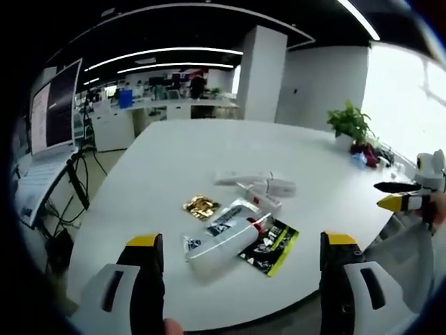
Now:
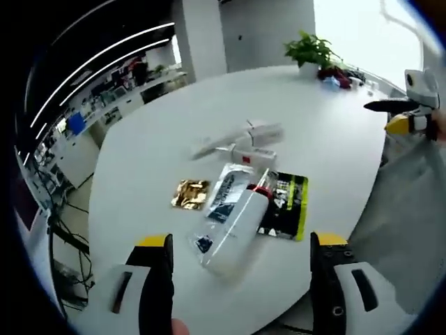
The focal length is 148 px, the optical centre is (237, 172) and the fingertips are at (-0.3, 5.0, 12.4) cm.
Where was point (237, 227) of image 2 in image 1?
[227, 244]
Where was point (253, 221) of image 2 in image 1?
[239, 245]
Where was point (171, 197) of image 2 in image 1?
[185, 202]
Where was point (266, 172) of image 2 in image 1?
[267, 215]
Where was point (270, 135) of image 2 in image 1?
[284, 189]
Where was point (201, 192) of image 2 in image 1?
[210, 210]
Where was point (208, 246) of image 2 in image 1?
[195, 246]
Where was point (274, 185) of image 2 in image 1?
[268, 226]
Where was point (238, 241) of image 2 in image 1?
[222, 253]
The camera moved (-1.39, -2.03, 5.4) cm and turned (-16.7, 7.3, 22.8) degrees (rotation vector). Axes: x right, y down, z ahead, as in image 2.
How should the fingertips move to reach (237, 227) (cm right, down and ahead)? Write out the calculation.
Match in image 1: (227, 244)
Lens distortion: too large to triangulate
Depth ≈ 17.3 cm
Right of the camera ≈ -0.1 cm
Down from the camera ≈ 6.7 cm
From the fingertips = (right, down, depth) − fingertips = (-0.1, 6.7, 17.3) − (-0.3, 5.0, 12.4) = (0.2, 1.7, 4.9) cm
Between the fingers? no
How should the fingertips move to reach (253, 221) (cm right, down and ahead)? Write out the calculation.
Match in image 1: (239, 245)
Lens distortion: too large to triangulate
Depth ≈ 18.2 cm
Right of the camera ≈ 2.0 cm
Down from the camera ≈ 6.3 cm
From the fingertips = (right, down, depth) − fingertips = (2.0, 6.3, 18.2) − (-0.3, 5.0, 12.4) = (2.3, 1.3, 5.8) cm
Between the fingers? no
